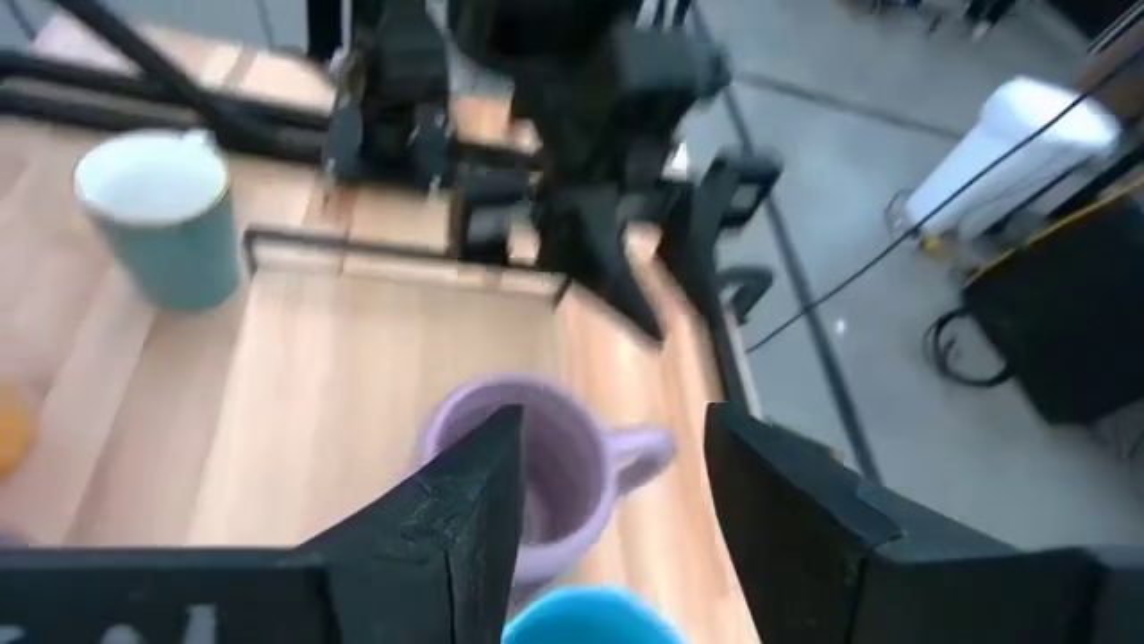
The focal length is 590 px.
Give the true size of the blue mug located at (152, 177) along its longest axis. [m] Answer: 0.136 m
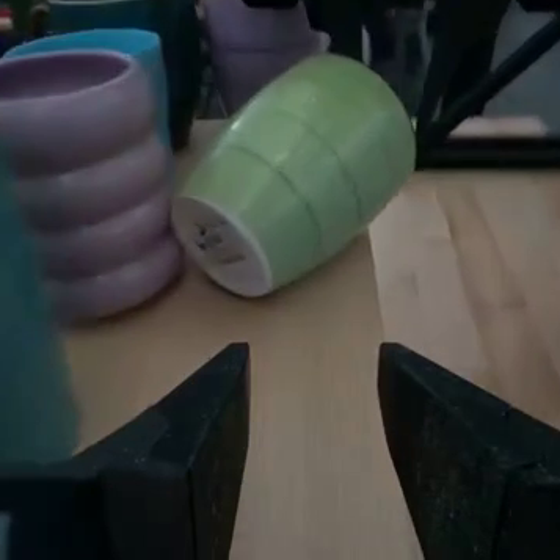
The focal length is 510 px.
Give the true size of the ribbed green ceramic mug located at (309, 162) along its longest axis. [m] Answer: 0.123 m
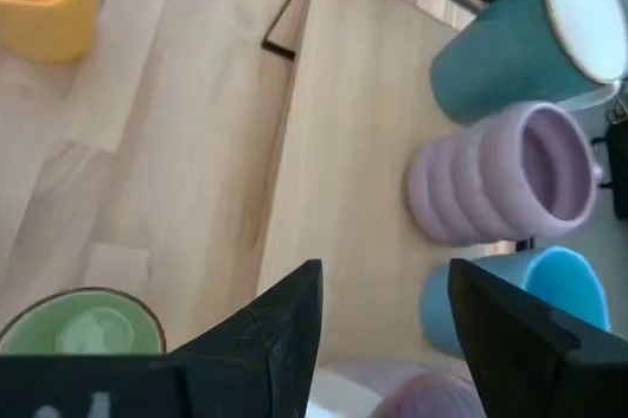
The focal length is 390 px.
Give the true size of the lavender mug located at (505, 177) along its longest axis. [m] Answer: 0.123 m
